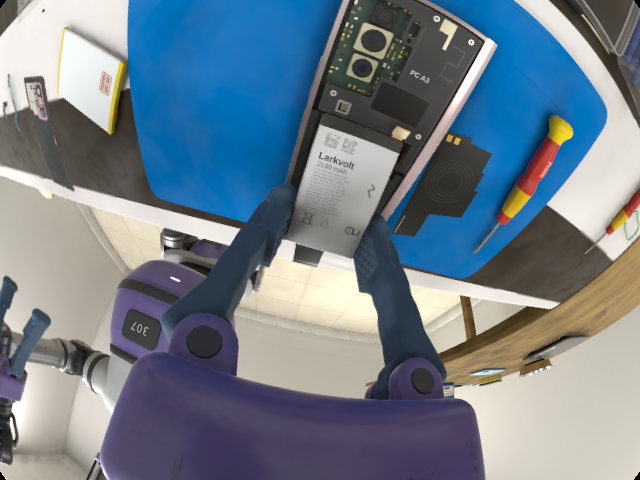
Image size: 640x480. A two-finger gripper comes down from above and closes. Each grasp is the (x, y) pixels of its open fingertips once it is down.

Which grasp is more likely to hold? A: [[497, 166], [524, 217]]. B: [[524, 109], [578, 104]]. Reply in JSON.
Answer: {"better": "A", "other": "slips"}

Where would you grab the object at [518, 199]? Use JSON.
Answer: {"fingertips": [[489, 177], [539, 199]]}

